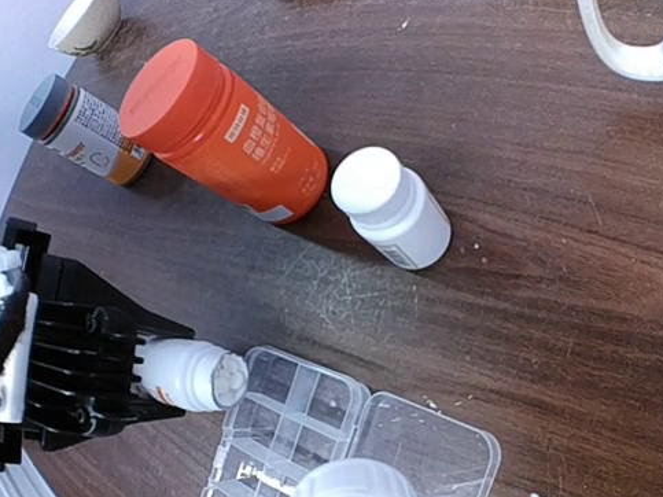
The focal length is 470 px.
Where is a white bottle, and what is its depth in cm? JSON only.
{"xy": [390, 205], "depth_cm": 16.5}
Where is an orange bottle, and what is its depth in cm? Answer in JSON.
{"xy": [190, 109], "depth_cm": 17.0}
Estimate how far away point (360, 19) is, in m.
0.279
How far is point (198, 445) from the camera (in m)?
0.253
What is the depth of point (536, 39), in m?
0.212
